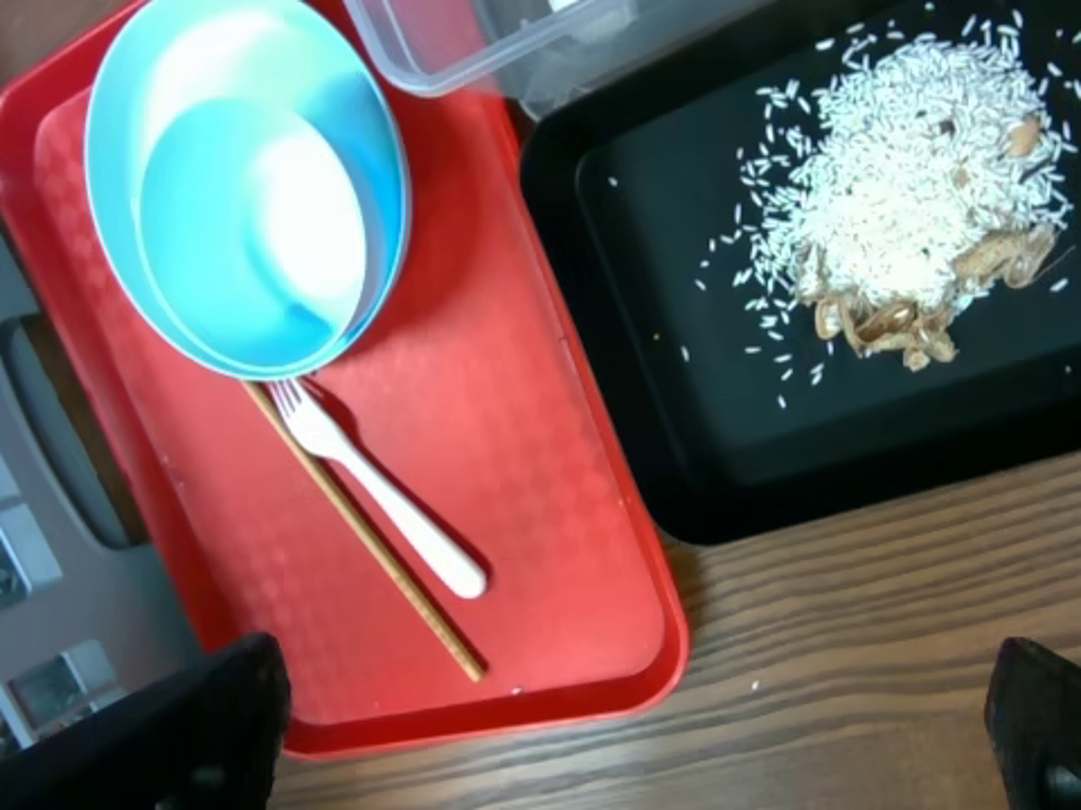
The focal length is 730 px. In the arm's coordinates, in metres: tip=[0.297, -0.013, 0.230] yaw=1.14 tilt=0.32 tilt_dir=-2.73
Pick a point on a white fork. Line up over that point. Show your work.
White fork: at (316, 430)
Spot straight below the gripper: (770, 368)
Offset right in the image: about -0.232 m
Offset up in the image: about -0.044 m
Image right, in the arm's axes = (cos(yaw), sin(yaw)) = (cos(1.14), sin(1.14)) = (0.418, 0.909)
Image up, in the arm's axes = (-sin(yaw), cos(yaw)) = (-0.909, 0.418)
Move = offset right * image right + offset up * image up = -0.232 * (0.418, 0.909) + (-0.044) * (-0.909, 0.418) = (-0.057, -0.229) m
New position = tip + move = (0.297, -0.013) + (-0.057, -0.229) = (0.240, -0.242) m
Length of the move = sqrt((-0.057)^2 + (-0.229)^2) = 0.236 m
Already lined up (within 0.02 m)? 0.236 >= 0.02, so no
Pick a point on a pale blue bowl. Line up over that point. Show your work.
Pale blue bowl: at (255, 55)
Spot straight below the gripper: (770, 368)
Offset right in the image: about -0.238 m
Offset up in the image: about 0.138 m
Image right, in the arm's axes = (cos(yaw), sin(yaw)) = (cos(1.14), sin(1.14)) = (0.418, 0.909)
Image up, in the arm's axes = (-sin(yaw), cos(yaw)) = (-0.909, 0.418)
Move = offset right * image right + offset up * image up = -0.238 * (0.418, 0.909) + 0.138 * (-0.909, 0.418) = (-0.225, -0.159) m
New position = tip + move = (0.297, -0.013) + (-0.225, -0.159) = (0.072, -0.172) m
Length of the move = sqrt((-0.225)^2 + (-0.159)^2) = 0.276 m
Already lined up (within 0.02 m)? 0.276 >= 0.02, so no
